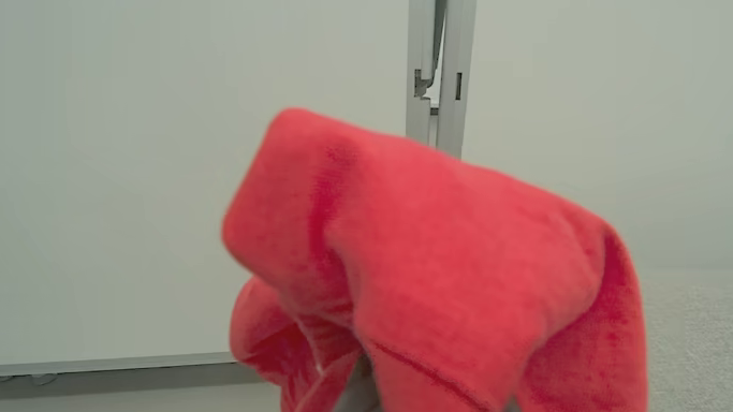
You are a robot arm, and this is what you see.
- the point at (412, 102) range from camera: 71.7cm
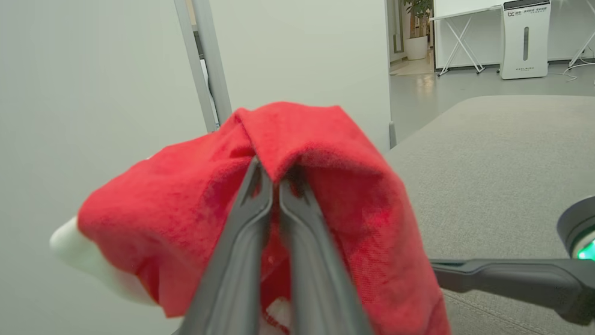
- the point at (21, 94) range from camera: 41.0cm
